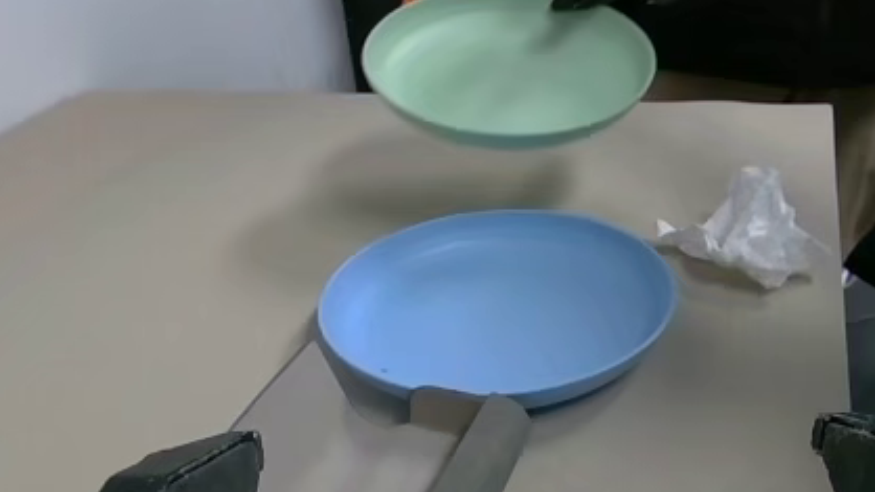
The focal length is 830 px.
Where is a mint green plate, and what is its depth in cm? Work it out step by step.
Position in the image: (478, 63)
Opposite edges: (365, 66), (654, 66)
Size in the image = 654 - 365 = 289 px
Real size ~ 18.2 cm
Distance from the camera = focal length * real size / size in the image = 830 * 18.2 / 289 = 52.3 cm
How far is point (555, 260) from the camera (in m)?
0.469
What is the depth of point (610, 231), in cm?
46.4
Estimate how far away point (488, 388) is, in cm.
38.6
